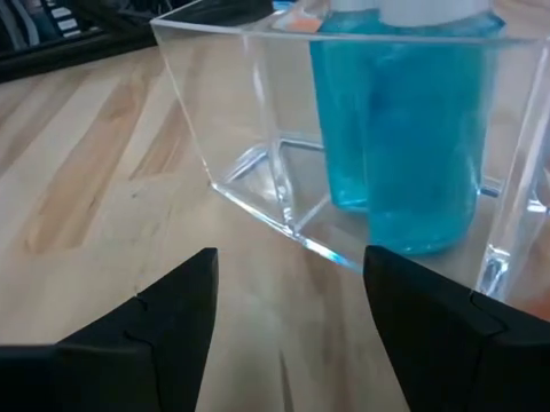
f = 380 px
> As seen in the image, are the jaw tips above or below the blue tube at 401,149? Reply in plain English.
In the image, the jaw tips are below the blue tube at 401,149.
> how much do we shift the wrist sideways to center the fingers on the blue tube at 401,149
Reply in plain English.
To line the gripper up with the blue tube at 401,149, it needs to move 3.0cm to the right.
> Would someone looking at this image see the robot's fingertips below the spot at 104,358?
No.
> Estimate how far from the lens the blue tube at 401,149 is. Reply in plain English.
The camera depth at the blue tube at 401,149 is 10.9cm.
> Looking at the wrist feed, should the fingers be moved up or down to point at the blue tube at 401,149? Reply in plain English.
In the gripper's camera frame, the direction toward the blue tube at 401,149 is up.
